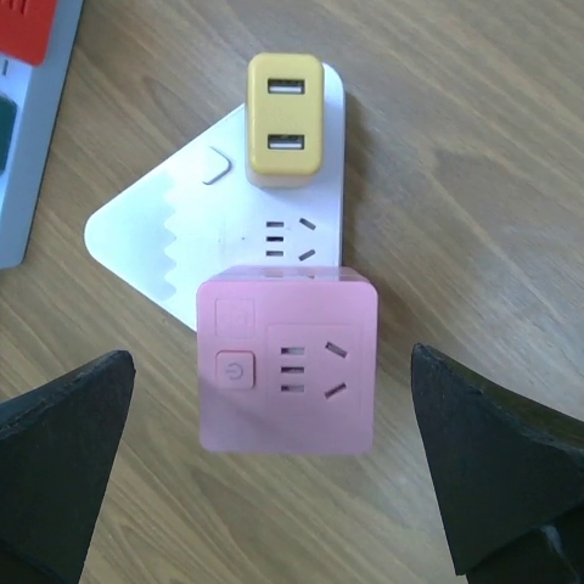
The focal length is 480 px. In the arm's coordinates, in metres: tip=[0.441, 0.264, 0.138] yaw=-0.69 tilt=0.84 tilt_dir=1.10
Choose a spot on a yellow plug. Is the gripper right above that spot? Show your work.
Yellow plug: at (286, 90)
Going straight down, the gripper lands at: (276, 353)
Offset right in the image ≈ 0.003 m
Offset up in the image ≈ 0.086 m
Image right, in the arm's axes = (cos(yaw), sin(yaw)) = (cos(-0.69), sin(-0.69)) = (0.771, -0.637)
Image up, in the arm's axes = (-sin(yaw), cos(yaw)) = (0.637, 0.771)
Move = offset right × image right + offset up × image up = 0.003 × (0.771, -0.637) + 0.086 × (0.637, 0.771) = (0.057, 0.064) m
Target = tip + move = (0.441, 0.264) + (0.057, 0.064) = (0.498, 0.328) m
Distance to move = √(0.057² + 0.064²) = 0.086 m
Lined up (within 0.02 m)? 0.086 ≥ 0.02, so no
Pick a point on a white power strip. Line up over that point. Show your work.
White power strip: at (194, 219)
Going straight down, the gripper lands at: (276, 353)
Offset right in the image ≈ -0.049 m
Offset up in the image ≈ 0.049 m
Image right, in the arm's axes = (cos(yaw), sin(yaw)) = (cos(-0.69), sin(-0.69)) = (0.771, -0.637)
Image up, in the arm's axes = (-sin(yaw), cos(yaw)) = (0.637, 0.771)
Move = offset right × image right + offset up × image up = -0.049 × (0.771, -0.637) + 0.049 × (0.637, 0.771) = (-0.007, 0.069) m
Target = tip + move = (0.441, 0.264) + (-0.007, 0.069) = (0.434, 0.333) m
Distance to move = √((-0.007)² + 0.069²) = 0.069 m
Lined up before the move (within 0.02 m)? 0.069 ≥ 0.02, so no
